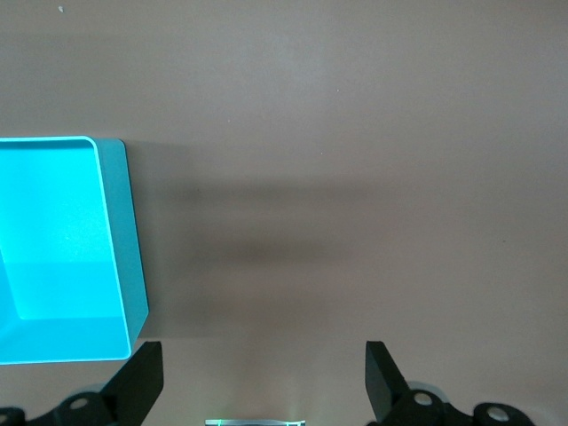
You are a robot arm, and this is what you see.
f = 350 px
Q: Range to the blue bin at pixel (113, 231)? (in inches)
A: 17.7 in
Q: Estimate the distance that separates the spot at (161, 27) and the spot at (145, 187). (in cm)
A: 22.8 cm
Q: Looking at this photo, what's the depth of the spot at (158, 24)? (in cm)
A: 46.7 cm
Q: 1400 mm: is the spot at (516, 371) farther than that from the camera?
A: Nope
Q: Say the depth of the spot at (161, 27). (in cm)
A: 46.8 cm
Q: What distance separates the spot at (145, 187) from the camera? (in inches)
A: 20.9 in
